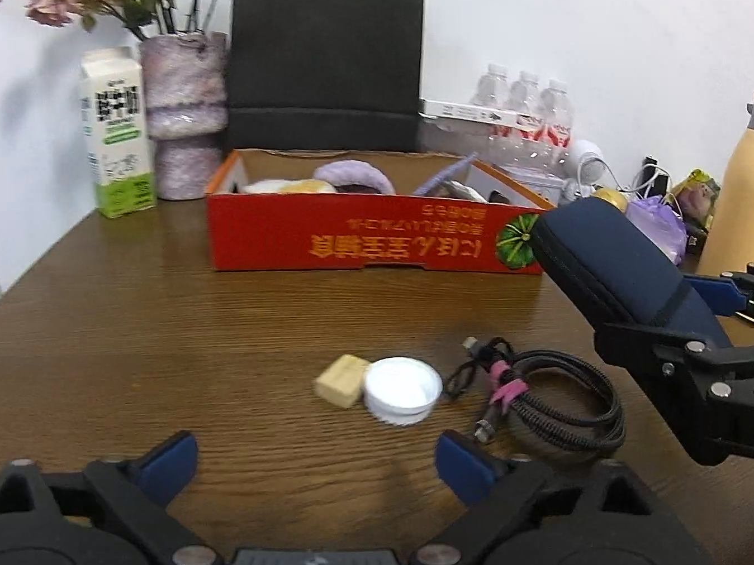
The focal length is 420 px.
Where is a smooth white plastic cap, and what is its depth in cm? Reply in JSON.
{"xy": [402, 390], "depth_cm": 21.4}
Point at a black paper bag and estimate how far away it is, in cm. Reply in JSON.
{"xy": [324, 67], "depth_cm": 46.2}
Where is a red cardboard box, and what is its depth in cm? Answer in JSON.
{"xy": [259, 231], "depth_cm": 33.7}
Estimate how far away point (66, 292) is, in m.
0.334
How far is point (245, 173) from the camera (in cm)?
51.9
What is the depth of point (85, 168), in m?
0.606
